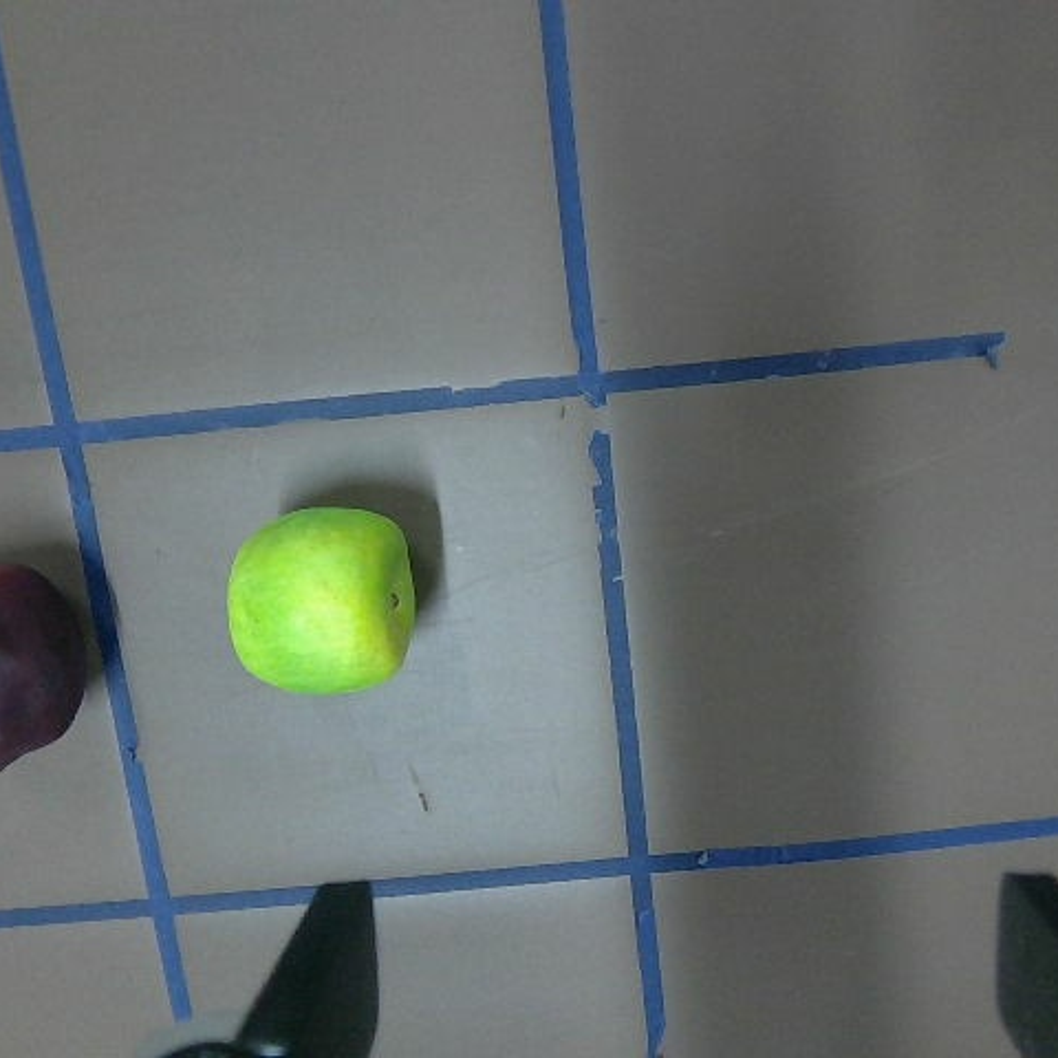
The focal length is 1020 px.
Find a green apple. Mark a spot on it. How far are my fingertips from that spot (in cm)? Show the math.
Where the fingertips would meet: at (680, 899), depth ≈ 16.0 cm
Green apple: at (322, 578), depth ≈ 40.5 cm
Forward = object depth − fingertip depth = 40.5 − 16.0 = 24.5 cm
Right of the fingertips ≈ -12.3 cm
Down from the fingertips ≈ -3.9 cm
Straight-line distance = √(forward² + right² + down²) = √(24.5² + (-12.3)² + (-3.9)²) = 27.7 cm
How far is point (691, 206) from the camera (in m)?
0.442
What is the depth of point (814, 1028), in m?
0.523
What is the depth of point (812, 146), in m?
0.436
